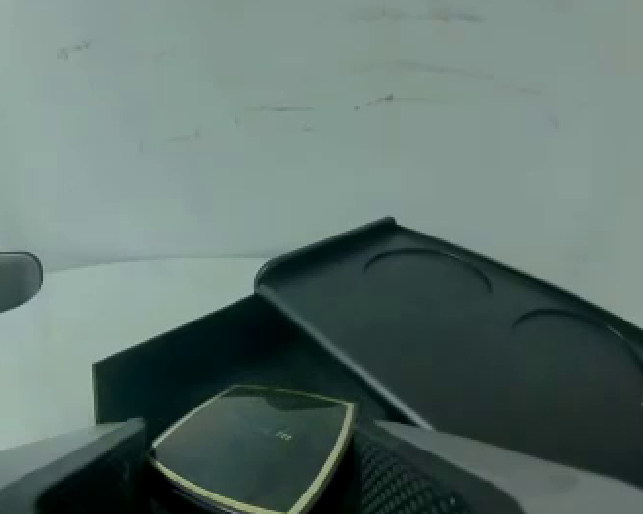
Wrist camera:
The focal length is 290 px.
**Question:** The point at (493, 167): how much farther than the point at (71, 389)?
**Answer:** Approximately 14.3 cm.

**Question:** The point at (75, 32): how much farther than the point at (309, 272)?
**Answer:** Approximately 4.3 cm.

**Question:** Measure the straight-line distance from the point at (49, 42) to the point at (71, 389).
**Answer:** Approximately 45.4 cm.

**Question:** What distance separates the point at (493, 167) from the point at (75, 32)?
**Answer:** Approximately 53.3 cm.

